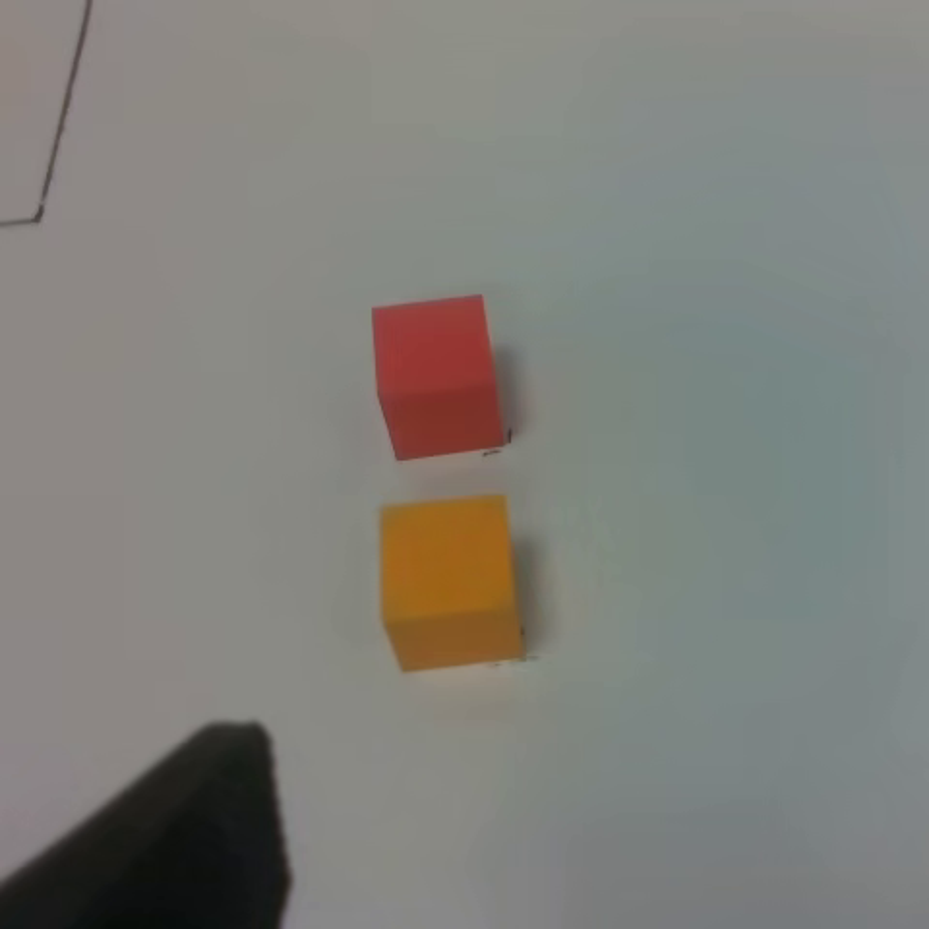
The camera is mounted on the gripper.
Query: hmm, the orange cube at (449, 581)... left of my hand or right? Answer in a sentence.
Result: The orange cube at (449, 581) is positioned to the gripper's left.
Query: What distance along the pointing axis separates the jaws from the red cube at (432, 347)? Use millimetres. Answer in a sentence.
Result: Along where the gripper points, the separation between its tips and the red cube at (432, 347) is 290 millimetres.
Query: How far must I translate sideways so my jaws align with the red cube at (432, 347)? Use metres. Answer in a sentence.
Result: Compared with the fingertips, the red cube at (432, 347) sits off to the side by 0.067 metres to the left.
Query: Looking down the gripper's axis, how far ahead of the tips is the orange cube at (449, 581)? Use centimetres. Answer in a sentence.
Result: In the pointing direction, the distance still to close between the jaws and the orange cube at (449, 581) is 21.5 centimetres.
